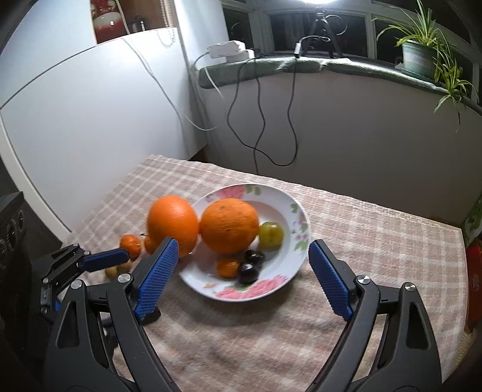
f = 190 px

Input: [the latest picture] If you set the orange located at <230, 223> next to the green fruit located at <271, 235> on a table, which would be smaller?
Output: the green fruit
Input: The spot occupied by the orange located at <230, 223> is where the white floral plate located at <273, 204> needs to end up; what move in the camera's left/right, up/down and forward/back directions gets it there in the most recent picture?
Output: left by 59 millimetres, then down by 16 millimetres, then back by 62 millimetres
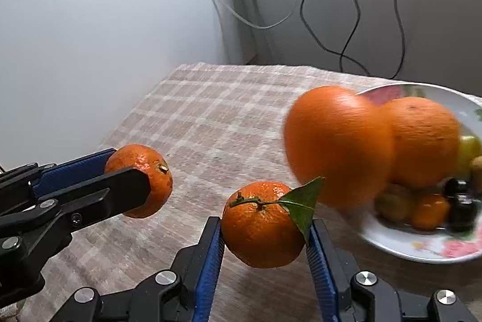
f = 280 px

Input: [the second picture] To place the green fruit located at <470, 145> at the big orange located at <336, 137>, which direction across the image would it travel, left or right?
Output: left
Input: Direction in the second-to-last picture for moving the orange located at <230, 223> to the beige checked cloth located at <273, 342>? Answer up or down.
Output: down
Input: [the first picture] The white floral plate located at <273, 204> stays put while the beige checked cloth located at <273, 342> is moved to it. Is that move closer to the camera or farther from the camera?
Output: farther
